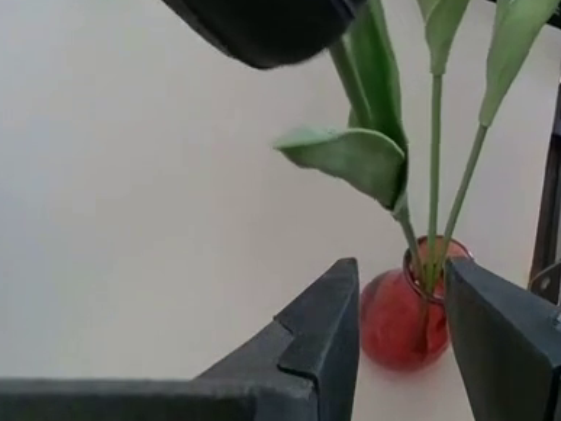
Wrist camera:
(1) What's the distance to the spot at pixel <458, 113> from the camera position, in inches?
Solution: 18.8in.
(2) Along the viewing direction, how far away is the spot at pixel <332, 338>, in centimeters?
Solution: 6.8cm.
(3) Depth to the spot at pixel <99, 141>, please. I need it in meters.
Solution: 0.414m.
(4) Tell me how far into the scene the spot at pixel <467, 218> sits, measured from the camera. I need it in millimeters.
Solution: 405mm.
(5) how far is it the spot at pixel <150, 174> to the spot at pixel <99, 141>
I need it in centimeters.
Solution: 5.4cm.
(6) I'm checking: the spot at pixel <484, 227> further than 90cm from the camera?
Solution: Nope.
